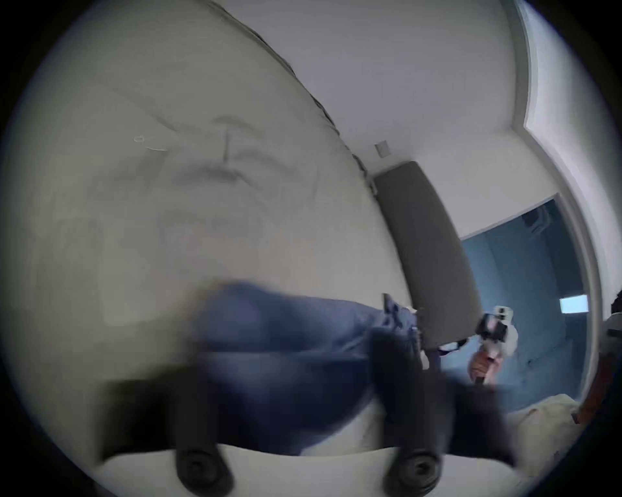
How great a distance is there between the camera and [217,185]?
0.345 feet

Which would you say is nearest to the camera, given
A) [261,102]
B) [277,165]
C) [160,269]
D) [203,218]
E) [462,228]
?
[160,269]

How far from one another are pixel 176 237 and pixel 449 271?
46.01 inches

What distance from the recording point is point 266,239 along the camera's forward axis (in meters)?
0.127

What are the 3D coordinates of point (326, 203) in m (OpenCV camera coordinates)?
(0.020, -0.063, 0.246)

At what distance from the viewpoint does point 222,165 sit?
11.5 cm

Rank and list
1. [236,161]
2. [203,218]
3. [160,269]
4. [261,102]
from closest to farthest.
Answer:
1. [160,269]
2. [203,218]
3. [236,161]
4. [261,102]

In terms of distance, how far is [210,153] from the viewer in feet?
0.355

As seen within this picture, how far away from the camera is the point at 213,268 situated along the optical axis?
0.280 ft

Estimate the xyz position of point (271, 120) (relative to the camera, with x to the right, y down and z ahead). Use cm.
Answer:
(-5.4, -17.9, 21.2)

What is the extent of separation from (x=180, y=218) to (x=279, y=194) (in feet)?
0.316

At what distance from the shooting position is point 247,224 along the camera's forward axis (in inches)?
4.59

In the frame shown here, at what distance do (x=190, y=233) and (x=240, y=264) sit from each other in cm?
3.4

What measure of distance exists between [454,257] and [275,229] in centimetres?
113.4

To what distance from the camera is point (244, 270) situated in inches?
3.99

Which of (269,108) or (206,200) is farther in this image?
(269,108)

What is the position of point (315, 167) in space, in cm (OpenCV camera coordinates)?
(0.6, -12.8, 27.0)

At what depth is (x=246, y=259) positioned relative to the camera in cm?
10.6

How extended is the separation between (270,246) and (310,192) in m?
0.116

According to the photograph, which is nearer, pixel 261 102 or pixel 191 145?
pixel 191 145

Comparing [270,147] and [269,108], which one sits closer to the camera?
[270,147]

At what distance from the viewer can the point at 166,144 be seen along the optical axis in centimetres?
7.9

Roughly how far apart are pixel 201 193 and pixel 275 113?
22.6 cm
